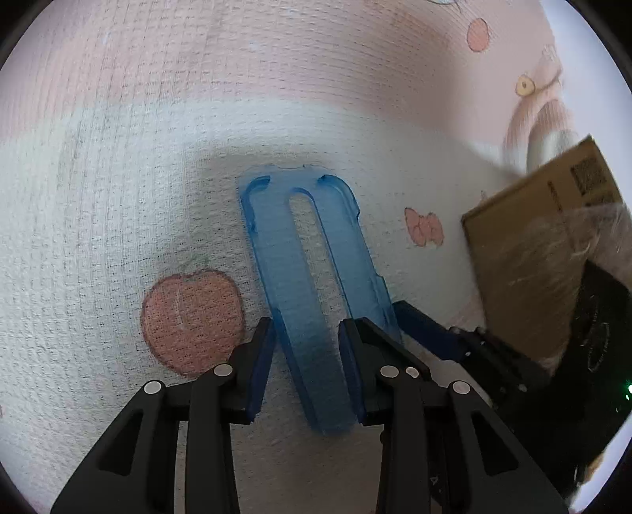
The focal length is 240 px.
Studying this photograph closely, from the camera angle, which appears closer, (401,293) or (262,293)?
(262,293)

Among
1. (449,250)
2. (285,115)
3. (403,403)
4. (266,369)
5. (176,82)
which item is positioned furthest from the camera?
(449,250)

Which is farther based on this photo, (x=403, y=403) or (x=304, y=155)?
(x=304, y=155)

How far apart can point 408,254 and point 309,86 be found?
0.560ft

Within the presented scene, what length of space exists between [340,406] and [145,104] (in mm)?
238

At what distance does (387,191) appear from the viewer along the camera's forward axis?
0.190 metres

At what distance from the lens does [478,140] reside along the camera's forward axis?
0.325 metres

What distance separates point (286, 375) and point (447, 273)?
0.163m

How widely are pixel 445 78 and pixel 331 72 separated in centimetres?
18.7

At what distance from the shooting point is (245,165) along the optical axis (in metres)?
0.141

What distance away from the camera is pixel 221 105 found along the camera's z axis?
14.1 cm

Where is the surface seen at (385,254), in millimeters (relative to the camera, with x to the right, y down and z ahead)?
(53, -6, 171)

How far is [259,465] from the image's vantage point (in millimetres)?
96

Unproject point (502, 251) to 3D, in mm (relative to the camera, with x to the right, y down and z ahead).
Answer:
(189, -12, 186)

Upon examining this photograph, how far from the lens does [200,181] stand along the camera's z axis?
126 mm

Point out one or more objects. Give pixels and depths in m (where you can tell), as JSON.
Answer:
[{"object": "translucent blue phone case", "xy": [284, 276], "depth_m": 0.135}, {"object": "cardboard box", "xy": [553, 221]}]

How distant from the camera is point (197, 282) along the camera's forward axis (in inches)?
4.47

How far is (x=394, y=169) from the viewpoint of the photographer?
0.202 metres
